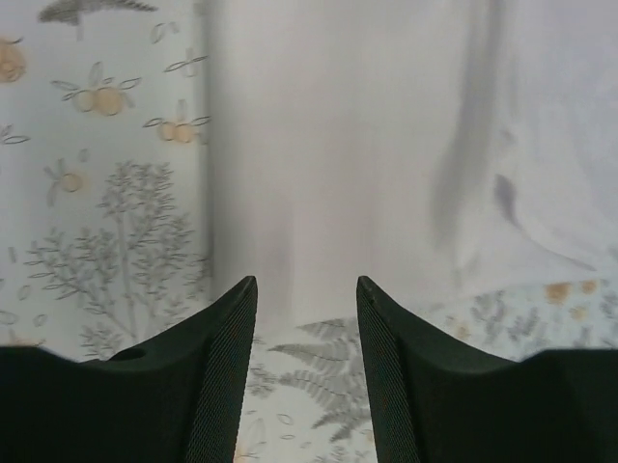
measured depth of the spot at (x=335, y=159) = 22 cm.
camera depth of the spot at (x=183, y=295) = 21 cm.
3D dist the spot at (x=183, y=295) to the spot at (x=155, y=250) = 3 cm.
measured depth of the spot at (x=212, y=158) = 20 cm.
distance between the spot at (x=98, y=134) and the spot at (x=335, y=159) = 12 cm.
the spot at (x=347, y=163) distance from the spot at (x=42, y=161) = 16 cm.
